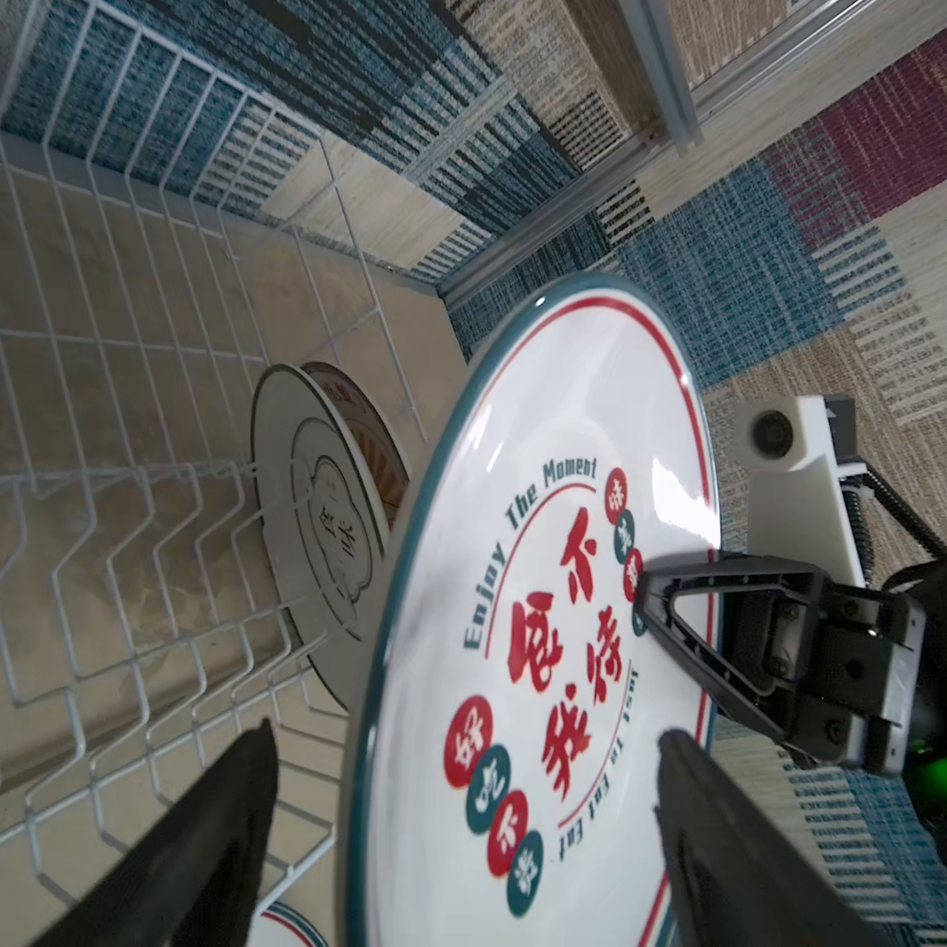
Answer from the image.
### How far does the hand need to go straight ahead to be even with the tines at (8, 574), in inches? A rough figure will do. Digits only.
6

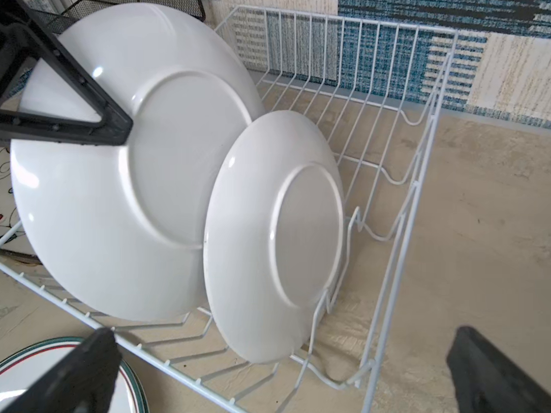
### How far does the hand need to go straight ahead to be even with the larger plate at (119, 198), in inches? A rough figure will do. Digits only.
4

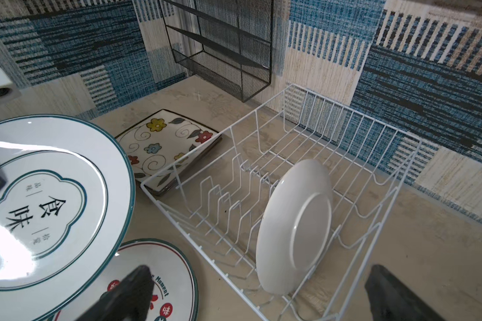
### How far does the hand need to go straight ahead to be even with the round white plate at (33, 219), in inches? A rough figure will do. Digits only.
5

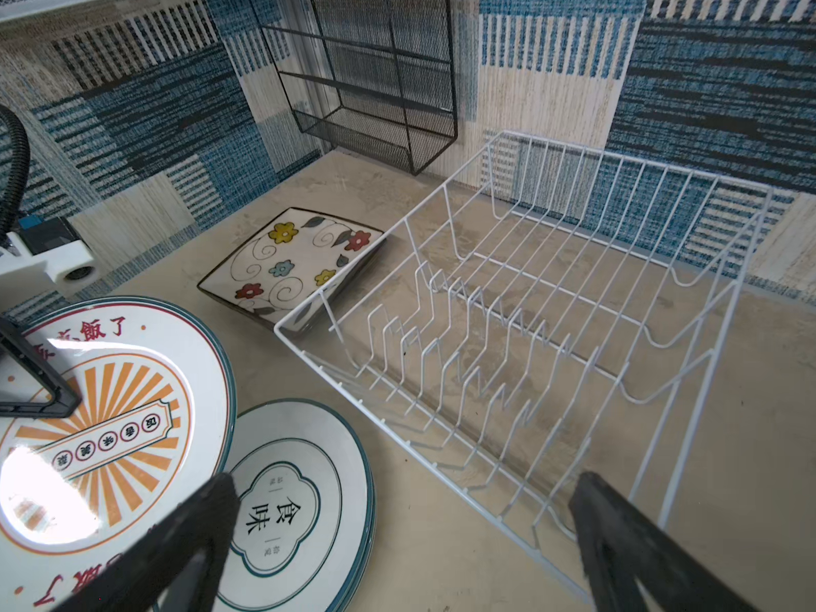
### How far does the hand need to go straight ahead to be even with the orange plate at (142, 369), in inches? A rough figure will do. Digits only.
6

